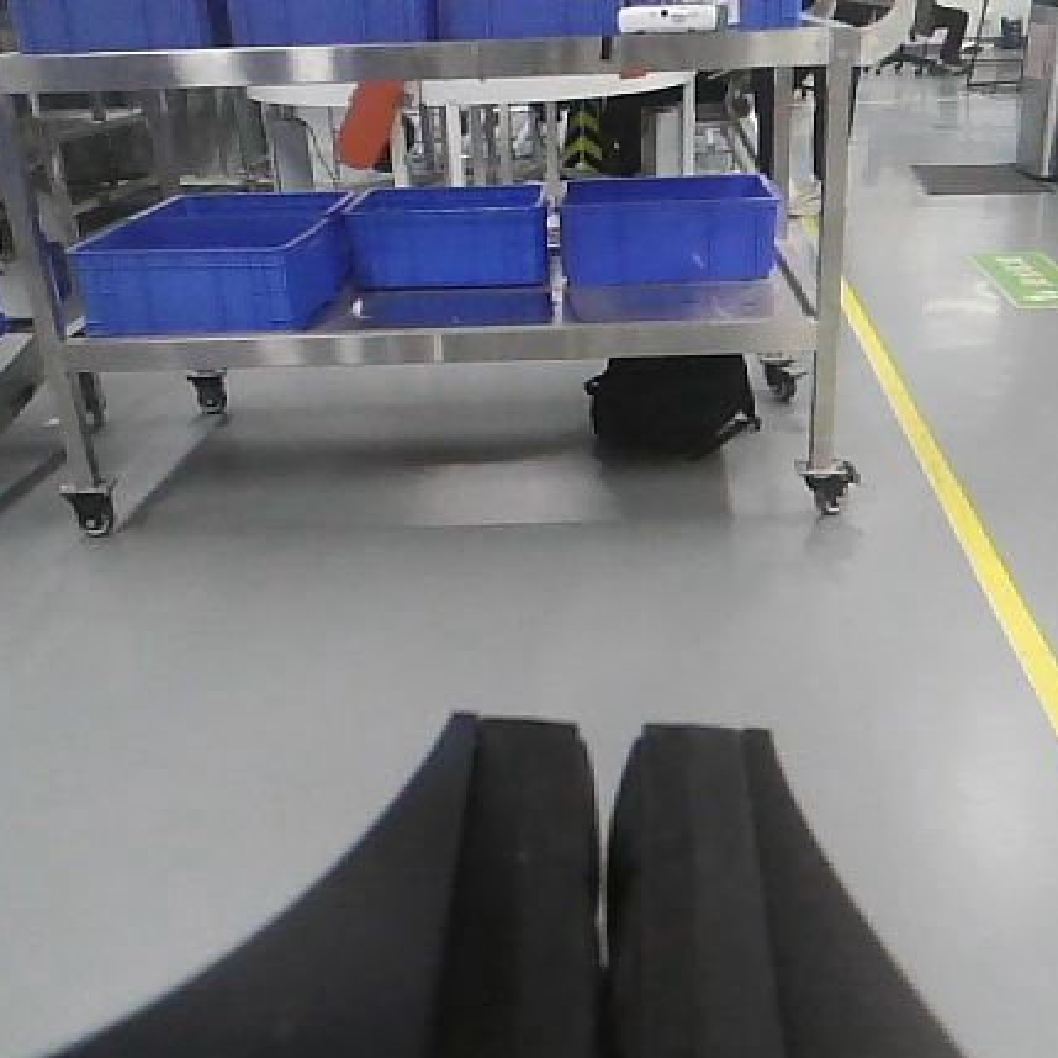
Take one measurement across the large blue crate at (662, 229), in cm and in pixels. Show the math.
Actual size ≈ 42.5 cm
Edges: (563, 232), (778, 226)
Size in pixels = √((778 - 563)² + (232 - 226)²) = 215 px
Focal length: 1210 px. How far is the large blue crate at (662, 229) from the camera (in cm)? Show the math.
Distance = focal length × actual size / size in pixels = 1210 × 42.5 / 215 = 239.2 cm
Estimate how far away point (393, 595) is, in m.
2.053
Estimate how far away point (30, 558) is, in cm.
220.4
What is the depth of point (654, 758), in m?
0.108
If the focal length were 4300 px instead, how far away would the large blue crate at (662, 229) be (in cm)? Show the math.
Distance = focal length × actual size / size in pixels = 4300 × 42.5 / 215 = 850.0 cm
